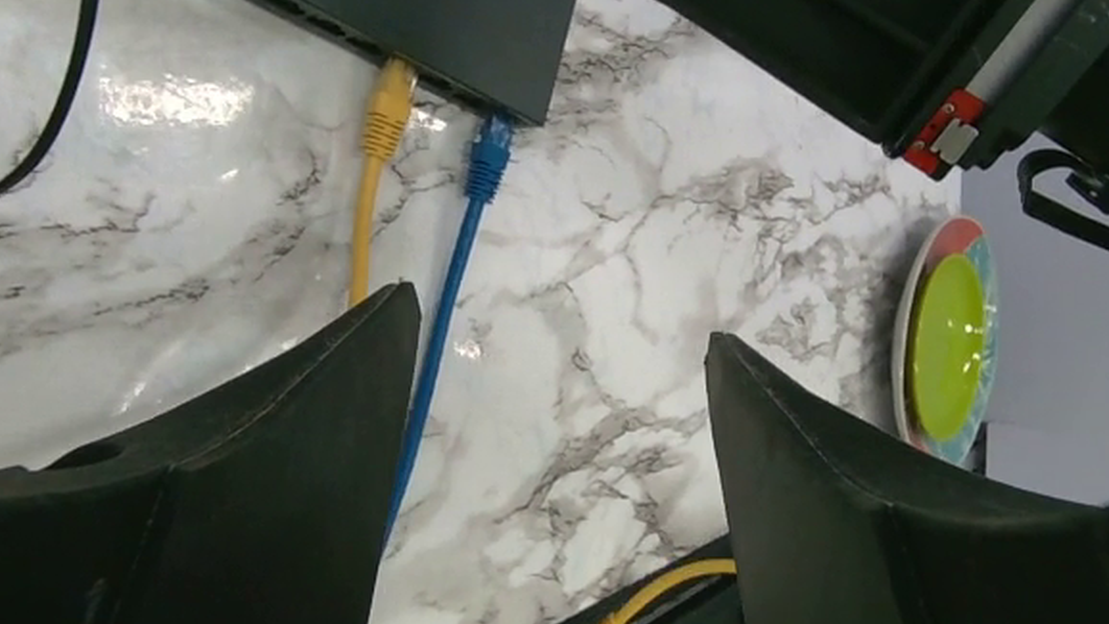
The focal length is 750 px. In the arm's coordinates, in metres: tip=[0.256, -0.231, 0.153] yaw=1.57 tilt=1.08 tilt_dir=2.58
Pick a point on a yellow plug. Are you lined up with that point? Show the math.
Yellow plug: at (388, 110)
Where the gripper would land if it went straight down: (271, 307)
Gap right in the image ≈ 0.033 m
Gap up in the image ≈ 0.066 m
Image right, in the arm's axes = (cos(yaw), sin(yaw)) = (cos(1.57), sin(1.57)) = (0.001, 1.000)
Image up, in the arm's axes = (-sin(yaw), cos(yaw)) = (-1.000, 0.001)
Move = gap right × image right + gap up × image up = 0.033 × (0.001, 1.000) + 0.066 × (-1.000, 0.001) = (-0.066, 0.033) m
New position = tip + move = (0.256, -0.231) + (-0.066, 0.033) = (0.190, -0.198) m
Length of the move = √((-0.066)² + 0.033²) = 0.074 m
Lined up (within 0.02 m)? 0.074 ≥ 0.02, so no
